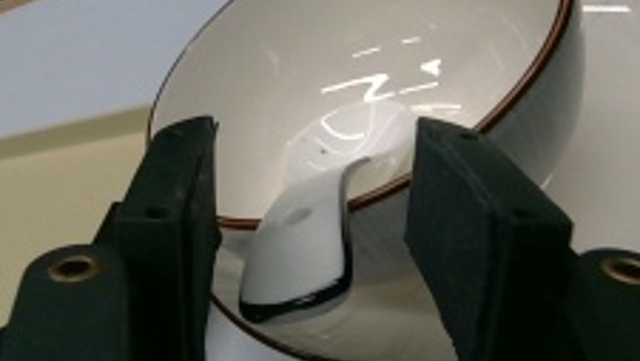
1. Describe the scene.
A dark two-fingered gripper is open around the handle of a white spoon with a dark end. The spoon rests in a shiny white bowl with a brown rim, which is tilted over another pale, dark-rimmed dish. The surfaces around them are pale.
2. Is pixel <209, 342> less than 8 cm out from the lens?
no
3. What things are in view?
Gripper fingers, a spoon, a bowl, and a rimmed dish beneath it.
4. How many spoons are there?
There is one spoon.
5. Between pixel <607, 81> and pixel <109, 177>, what's the distance?
about 21.7 cm
6. Which object lies further away from the lens, pixel <7, 49> or pixel <607, 81>?
pixel <7, 49>
7. Compared with pixel <9, 245>, is the white bowl at <368, 44> closer to the camera?
yes
